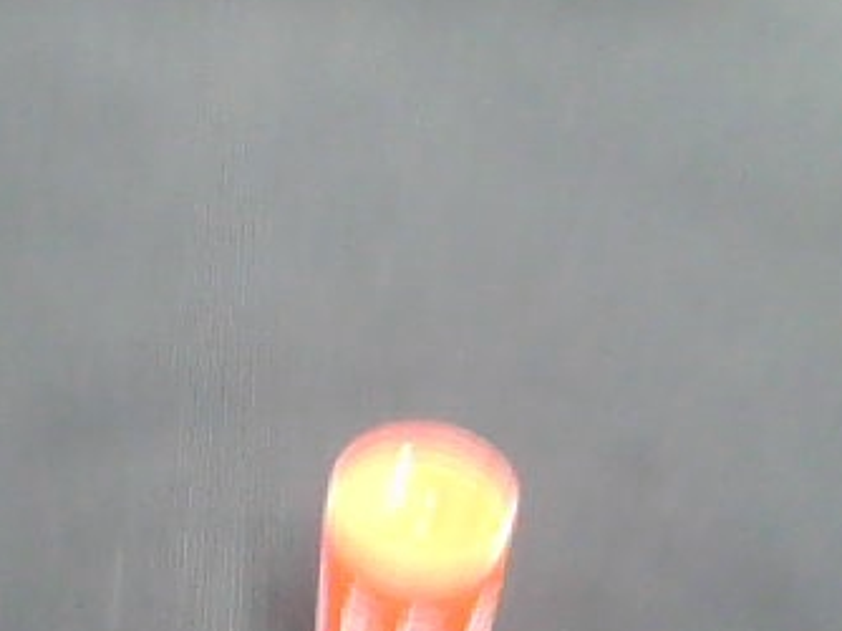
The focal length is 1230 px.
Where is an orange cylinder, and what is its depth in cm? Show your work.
Location: (409, 594)
Edges: (319, 580), (498, 609)
Size in pixels = √((498 - 319)² + (609 - 580)²) = 181 px
True size ≈ 4.2 cm
Depth = focal length × true size / size in pixels = 1230 × 4.2 / 181 = 28.5 cm
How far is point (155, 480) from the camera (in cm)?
39.2
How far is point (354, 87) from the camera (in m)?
0.586
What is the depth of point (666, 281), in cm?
49.0
